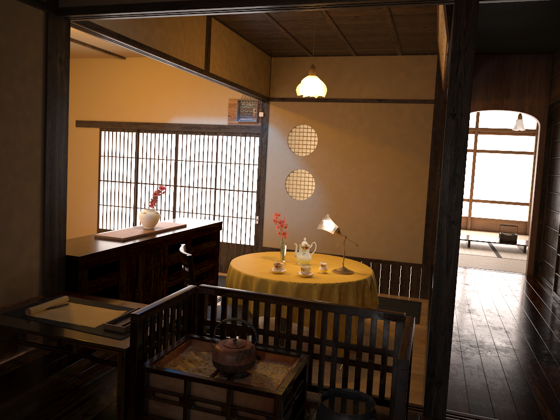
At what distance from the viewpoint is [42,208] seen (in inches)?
115

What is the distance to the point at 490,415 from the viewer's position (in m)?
2.41

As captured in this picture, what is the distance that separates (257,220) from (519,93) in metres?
3.62

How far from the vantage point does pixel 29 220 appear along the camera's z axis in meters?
2.83

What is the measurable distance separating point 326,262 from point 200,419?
108 inches

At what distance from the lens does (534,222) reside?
569 centimetres

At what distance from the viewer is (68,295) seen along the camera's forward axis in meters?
2.91

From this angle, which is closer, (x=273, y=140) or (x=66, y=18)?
(x=66, y=18)

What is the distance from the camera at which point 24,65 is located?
8.93 ft

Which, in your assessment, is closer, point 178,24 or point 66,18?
point 66,18

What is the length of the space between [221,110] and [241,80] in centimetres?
124

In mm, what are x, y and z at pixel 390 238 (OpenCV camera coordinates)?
(1419, 548, 6211)

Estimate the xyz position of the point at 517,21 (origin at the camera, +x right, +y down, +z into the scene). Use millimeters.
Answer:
(2158, -1592, 4413)

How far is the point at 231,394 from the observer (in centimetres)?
195

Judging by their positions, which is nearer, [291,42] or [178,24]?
[178,24]

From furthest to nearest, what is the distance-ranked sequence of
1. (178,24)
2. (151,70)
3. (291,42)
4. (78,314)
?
(151,70) > (291,42) > (178,24) > (78,314)

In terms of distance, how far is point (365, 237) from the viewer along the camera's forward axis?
6.31 metres

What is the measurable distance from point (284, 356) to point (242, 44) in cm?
419

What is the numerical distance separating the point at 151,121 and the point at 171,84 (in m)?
0.63

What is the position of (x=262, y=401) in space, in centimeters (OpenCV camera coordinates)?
(-7, 82, 194)

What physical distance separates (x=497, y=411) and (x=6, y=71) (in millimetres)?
3125

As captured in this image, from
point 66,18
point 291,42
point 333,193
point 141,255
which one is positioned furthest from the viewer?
point 333,193

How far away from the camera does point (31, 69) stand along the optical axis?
2.77 m
